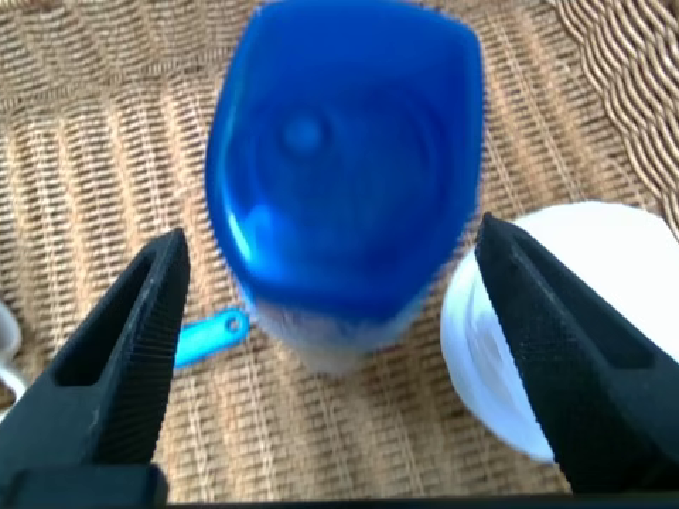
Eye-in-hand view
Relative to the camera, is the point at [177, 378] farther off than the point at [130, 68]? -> no
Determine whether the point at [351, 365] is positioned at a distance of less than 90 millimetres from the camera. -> no
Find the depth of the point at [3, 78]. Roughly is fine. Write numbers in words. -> two hundred eleven millimetres
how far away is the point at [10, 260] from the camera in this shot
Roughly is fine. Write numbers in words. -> two hundred ten millimetres
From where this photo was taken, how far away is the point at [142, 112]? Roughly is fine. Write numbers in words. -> two hundred thirty-seven millimetres
